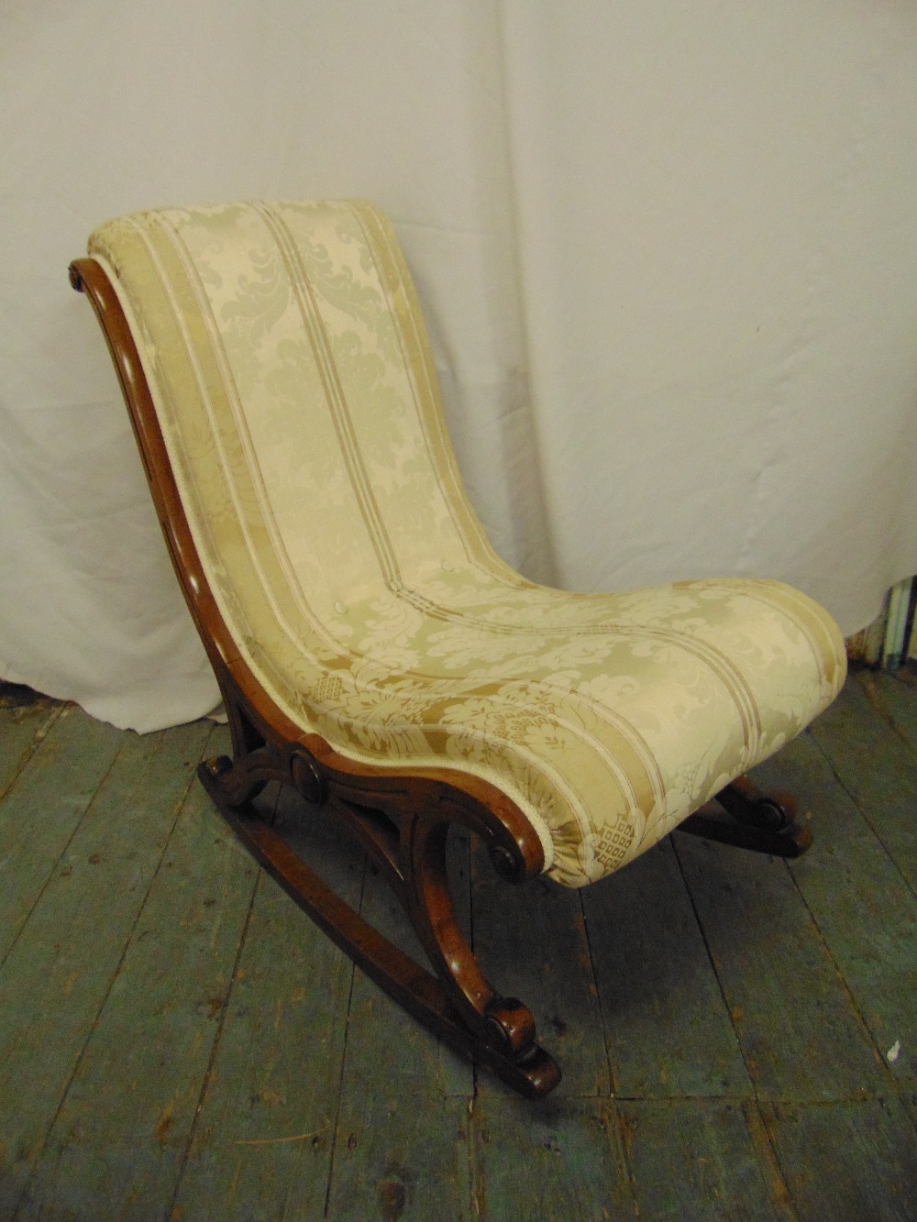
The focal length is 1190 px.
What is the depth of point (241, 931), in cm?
137.0
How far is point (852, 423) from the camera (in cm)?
157.7
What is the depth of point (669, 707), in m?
1.052
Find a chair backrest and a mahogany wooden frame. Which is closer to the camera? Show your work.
Chair backrest: at (295, 417), depth ≈ 136.3 cm
Mahogany wooden frame: at (381, 796), depth ≈ 114.9 cm
Comparison: 114.9 < 136.3
Answer: mahogany wooden frame
